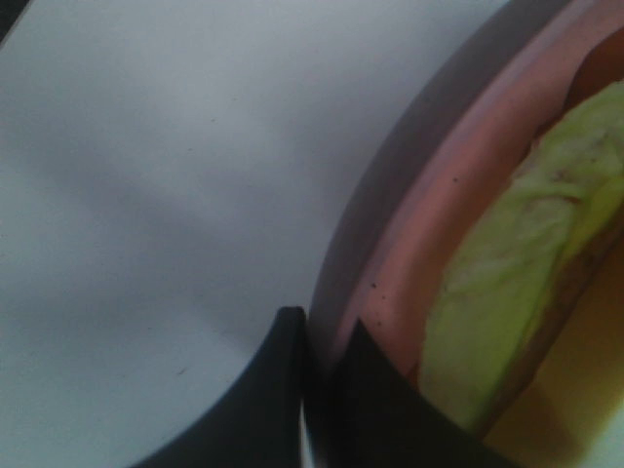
Work out how far point (261, 372) is from the camera's viewpoint.
Options: 8 cm | 3 cm | 2 cm | 5 cm
Answer:
8 cm
Compare the depth of point (294, 301) and point (383, 376); which is closer to the camera?
Options: point (383, 376) | point (294, 301)
Answer:
point (383, 376)
Which one's nearer, point (364, 149) or point (206, 90)?
Options: point (206, 90) | point (364, 149)
Answer:
point (206, 90)
How far away from the viewer does point (82, 102) sit?
Options: 9 cm | 18 cm
Answer:
18 cm
depth of point (160, 175)
Options: 36 cm | 20 cm
Answer:
20 cm
How much is the distance from point (294, 301) to point (364, 149)?
Options: 9 cm | 18 cm | 4 cm
Answer:
9 cm
